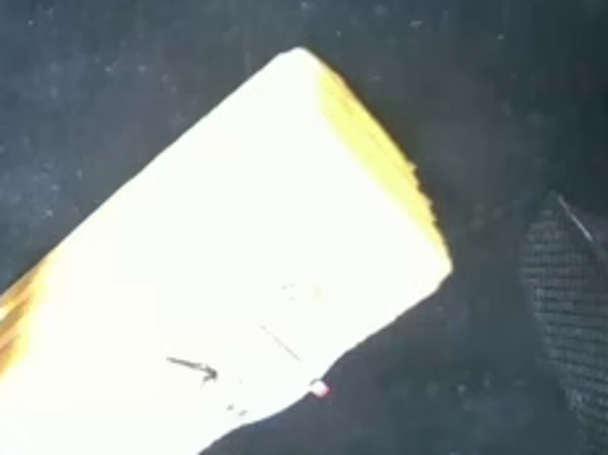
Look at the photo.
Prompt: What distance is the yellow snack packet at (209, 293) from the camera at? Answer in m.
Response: Maybe 0.098 metres.

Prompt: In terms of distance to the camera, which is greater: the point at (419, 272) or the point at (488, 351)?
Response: It would be the point at (488, 351).

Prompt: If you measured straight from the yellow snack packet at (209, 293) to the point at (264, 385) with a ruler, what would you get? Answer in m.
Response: They're about 0.013 metres apart.

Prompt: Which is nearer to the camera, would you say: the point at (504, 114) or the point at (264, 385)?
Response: The point at (264, 385) is nearer.

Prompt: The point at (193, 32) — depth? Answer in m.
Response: Maybe 0.114 metres.

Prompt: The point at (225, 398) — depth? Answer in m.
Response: Looks like 0.103 metres.

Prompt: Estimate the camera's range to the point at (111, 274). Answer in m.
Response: About 0.104 metres.

